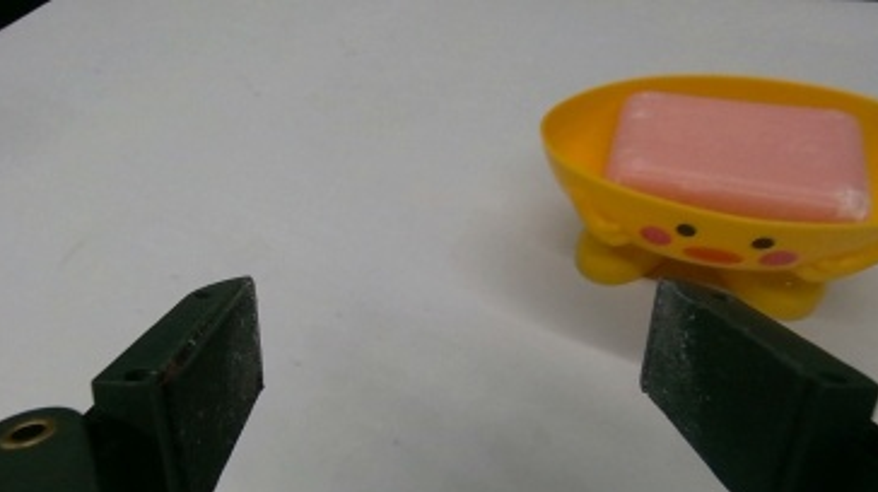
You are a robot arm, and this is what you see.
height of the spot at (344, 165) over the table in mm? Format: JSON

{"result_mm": 0}

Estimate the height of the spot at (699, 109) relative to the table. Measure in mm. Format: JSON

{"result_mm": 56}

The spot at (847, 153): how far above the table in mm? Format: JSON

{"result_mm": 55}

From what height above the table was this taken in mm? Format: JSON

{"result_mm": 177}

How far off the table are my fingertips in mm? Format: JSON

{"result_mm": 84}

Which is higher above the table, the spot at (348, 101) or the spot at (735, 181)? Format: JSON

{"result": "spot at (735, 181)"}

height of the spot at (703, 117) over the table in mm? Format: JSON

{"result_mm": 56}

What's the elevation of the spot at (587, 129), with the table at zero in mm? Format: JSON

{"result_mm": 44}

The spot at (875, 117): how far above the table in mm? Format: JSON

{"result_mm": 52}

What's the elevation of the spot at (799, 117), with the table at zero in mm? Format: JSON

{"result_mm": 55}

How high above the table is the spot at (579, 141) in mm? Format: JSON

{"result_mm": 42}

